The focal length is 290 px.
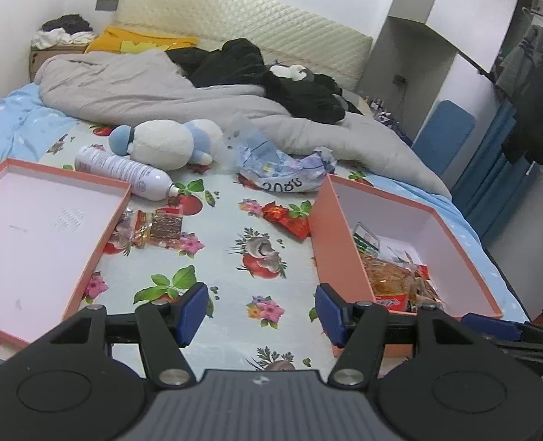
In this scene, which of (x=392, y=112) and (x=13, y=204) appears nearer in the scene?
(x=13, y=204)

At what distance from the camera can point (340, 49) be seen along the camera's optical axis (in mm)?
1861

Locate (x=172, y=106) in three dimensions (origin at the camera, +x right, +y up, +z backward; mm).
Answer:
(-262, 305, -718)

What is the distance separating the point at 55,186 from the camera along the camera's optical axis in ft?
1.52

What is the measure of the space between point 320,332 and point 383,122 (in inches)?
80.64

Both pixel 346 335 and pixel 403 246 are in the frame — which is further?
pixel 403 246

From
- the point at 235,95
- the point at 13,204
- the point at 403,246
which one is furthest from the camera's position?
the point at 235,95

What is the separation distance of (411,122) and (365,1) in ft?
3.33

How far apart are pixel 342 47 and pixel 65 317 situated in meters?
2.23

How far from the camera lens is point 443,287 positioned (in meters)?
0.57

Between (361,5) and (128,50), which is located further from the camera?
(361,5)

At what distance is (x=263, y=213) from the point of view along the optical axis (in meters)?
0.60

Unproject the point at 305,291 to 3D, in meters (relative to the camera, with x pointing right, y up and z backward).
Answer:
(0.056, -0.119, -0.483)

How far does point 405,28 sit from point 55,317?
8.350 ft

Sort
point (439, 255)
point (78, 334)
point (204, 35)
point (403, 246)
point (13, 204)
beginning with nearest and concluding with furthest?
point (78, 334) → point (13, 204) → point (439, 255) → point (403, 246) → point (204, 35)

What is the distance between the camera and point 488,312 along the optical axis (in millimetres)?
423

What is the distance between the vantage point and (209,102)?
76.6 cm

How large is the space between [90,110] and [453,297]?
1.02 m

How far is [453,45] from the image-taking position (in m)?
1.49

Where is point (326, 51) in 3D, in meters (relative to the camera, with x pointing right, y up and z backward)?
(0.402, 1.213, -1.856)

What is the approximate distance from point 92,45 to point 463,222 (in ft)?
6.92

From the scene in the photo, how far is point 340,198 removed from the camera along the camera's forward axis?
63.2 cm

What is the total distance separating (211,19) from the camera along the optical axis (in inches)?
63.27
